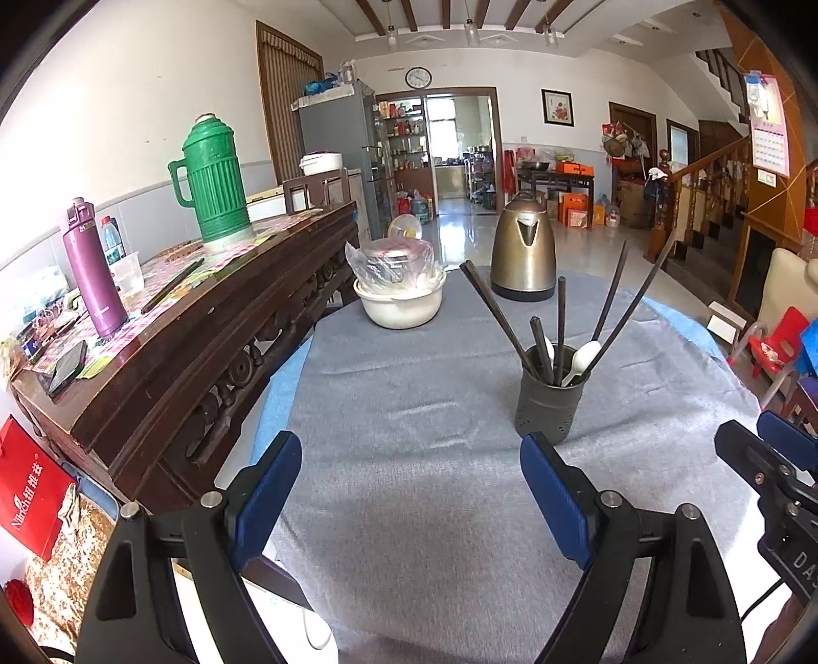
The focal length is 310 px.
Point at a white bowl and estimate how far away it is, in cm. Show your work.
Location: (390, 312)
Endpoints: (363, 305), (441, 300)
Size in pixels = √((441 - 363)² + (305 - 300)²) = 78 px
Physical size ≈ 14.8 cm
Distance from the camera = focal length · physical size / size in pixels = 310 · 14.8 / 78 = 58.8 cm
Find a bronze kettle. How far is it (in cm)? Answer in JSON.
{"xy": [524, 254], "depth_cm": 59.3}
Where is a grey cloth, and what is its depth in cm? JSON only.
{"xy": [413, 533], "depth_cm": 27.5}
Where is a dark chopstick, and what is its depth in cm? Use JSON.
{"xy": [194, 266], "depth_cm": 48.8}
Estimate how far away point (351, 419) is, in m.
0.416
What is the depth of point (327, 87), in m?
2.054
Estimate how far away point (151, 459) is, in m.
0.250
